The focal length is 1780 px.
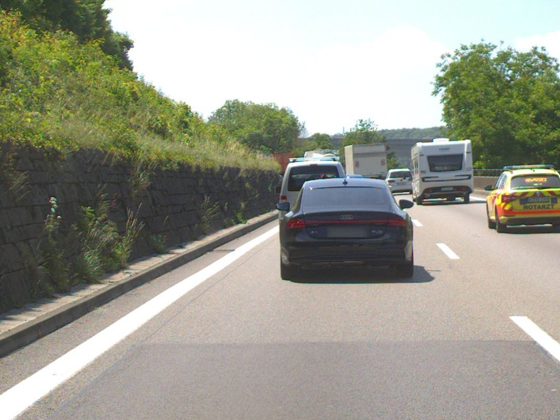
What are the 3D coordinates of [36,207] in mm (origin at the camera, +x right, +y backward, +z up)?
(-2792, -20493, 31)

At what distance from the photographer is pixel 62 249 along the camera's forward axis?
2051 cm

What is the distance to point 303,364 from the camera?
14.3m

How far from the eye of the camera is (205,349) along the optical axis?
15548mm

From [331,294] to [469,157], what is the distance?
51720 millimetres

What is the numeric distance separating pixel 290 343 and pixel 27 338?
2349 millimetres

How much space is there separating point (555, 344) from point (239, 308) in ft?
17.4

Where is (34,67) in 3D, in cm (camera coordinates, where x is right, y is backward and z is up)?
(-491, -3569, 283)

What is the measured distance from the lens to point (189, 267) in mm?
28588

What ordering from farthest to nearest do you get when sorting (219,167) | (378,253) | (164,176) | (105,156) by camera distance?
(219,167) → (164,176) → (105,156) → (378,253)

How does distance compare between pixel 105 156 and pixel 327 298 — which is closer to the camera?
pixel 327 298

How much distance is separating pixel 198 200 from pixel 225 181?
8.24 meters

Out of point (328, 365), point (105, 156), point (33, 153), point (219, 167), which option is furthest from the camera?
point (219, 167)

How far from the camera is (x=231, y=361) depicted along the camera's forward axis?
14484mm

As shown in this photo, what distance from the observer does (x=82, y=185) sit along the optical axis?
23939 millimetres

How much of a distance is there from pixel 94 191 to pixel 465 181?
48953mm

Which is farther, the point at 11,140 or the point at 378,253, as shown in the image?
the point at 378,253

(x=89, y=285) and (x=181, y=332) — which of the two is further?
(x=89, y=285)

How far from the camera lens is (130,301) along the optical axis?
69.3ft

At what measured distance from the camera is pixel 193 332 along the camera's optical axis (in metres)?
17.2

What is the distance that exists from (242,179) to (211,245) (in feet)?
63.6

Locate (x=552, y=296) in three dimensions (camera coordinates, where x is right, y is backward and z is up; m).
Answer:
(3.32, -21.67, -1.05)

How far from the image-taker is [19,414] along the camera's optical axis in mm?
11318
